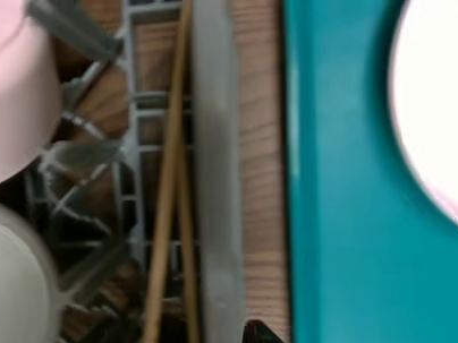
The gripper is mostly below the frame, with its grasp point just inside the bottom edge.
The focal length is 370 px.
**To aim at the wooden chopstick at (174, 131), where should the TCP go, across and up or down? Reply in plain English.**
Getting the TCP in line with the wooden chopstick at (174, 131) takes 5 mm to the left and 20 mm up.

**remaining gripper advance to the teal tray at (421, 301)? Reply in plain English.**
Measured along the approach axis, the fingertips are short of the teal tray at (421, 301) by 96 mm.

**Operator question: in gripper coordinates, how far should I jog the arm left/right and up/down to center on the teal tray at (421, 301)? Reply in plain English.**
To center the teal tray at (421, 301) on the tool axis, the gripper moves 139 mm to the right and 72 mm down.

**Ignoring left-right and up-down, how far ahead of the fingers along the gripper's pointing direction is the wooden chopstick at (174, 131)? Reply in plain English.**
The approach-axis offset between the TCP and the wooden chopstick at (174, 131) is 126 mm.

